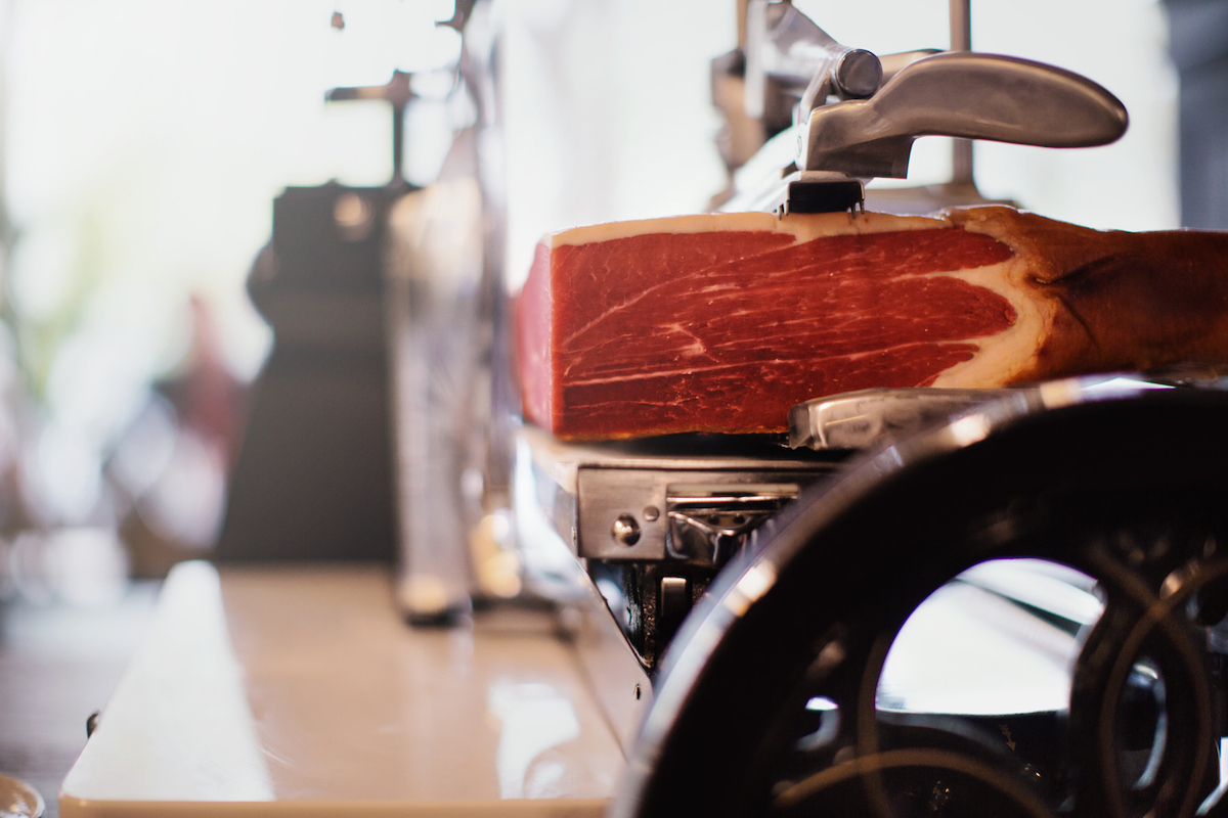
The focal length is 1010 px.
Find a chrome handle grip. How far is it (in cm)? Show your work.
Position in the image: (960, 112)
Opposite edges: (800, 137), (1110, 93)
Size in the image = √((1110 − 800)² + (137 − 93)²) = 313 px
Real size ≈ 14.0 cm
Distance from the camera = focal length × real size / size in the image = 1010 × 14.0 / 313 = 45.2 cm
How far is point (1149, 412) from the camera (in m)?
0.318
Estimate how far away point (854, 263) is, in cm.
50.5
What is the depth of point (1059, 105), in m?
0.444
